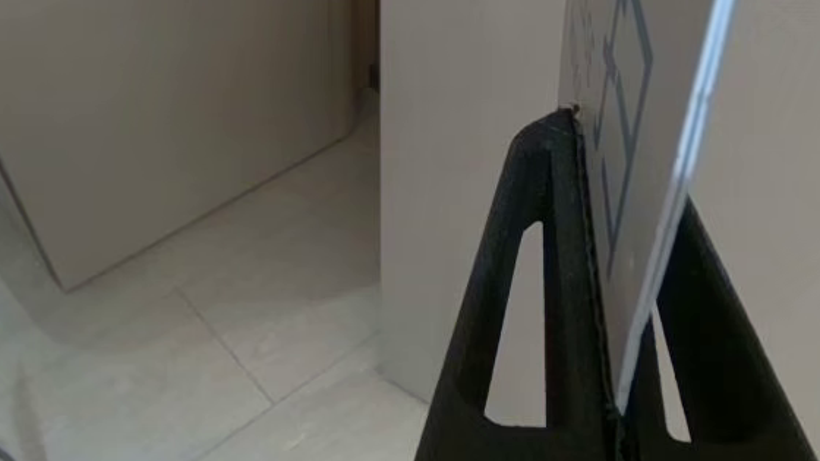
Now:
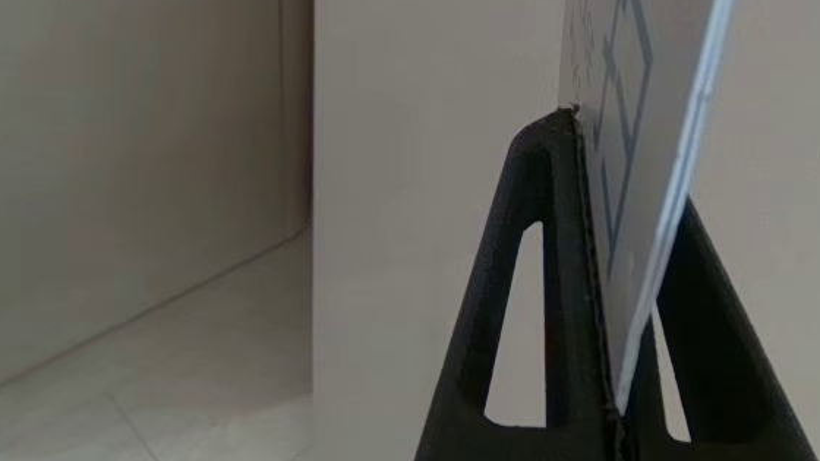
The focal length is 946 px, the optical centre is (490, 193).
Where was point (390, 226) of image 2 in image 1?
[461, 91]
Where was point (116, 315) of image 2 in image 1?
[180, 218]
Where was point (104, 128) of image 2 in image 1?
[161, 30]
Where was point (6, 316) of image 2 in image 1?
[79, 219]
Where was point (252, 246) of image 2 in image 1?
[305, 149]
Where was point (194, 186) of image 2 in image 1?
[248, 89]
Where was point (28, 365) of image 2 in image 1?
[101, 267]
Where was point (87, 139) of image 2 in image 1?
[145, 42]
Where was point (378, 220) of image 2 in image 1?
[449, 85]
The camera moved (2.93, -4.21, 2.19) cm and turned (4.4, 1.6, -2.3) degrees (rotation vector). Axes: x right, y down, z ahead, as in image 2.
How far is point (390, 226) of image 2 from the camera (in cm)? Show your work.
Same point in image 1: (461, 91)
Lens distortion: small
With the camera's turn undone = (461, 91) rotated by (-4.4, -1.6, 2.3) degrees = (437, 162)
Disparity in y = 162 - 226 = -64 px
Pixels from centre = 162 - 193 = -31 px
Depth = (focal length × move down - pixels from centre × move ahead) / disparity = (946 × (-4.21) - (-31) × 2.19) / (-64) = (-3982.66 - (-67.89)) / (-64) = -3914.77 / (-64) = 61.2 cm
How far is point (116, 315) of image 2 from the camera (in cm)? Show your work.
Same point in image 1: (180, 218)
Lens distortion: small
With the camera's turn undone = (180, 218) rotated by (-4.4, -1.6, 2.3) degrees = (147, 278)
Disparity in y = 278 - 315 = -37 px
Pixels from centre = 278 - 193 = 85 px
Depth = (focal length × move down - pixels from centre × move ahead) / disparity = (946 × (-4.21) - 85 × 2.19) / (-37) = (-3982.66 - 186.15) / (-37) = -4168.81 / (-37) = 112.7 cm
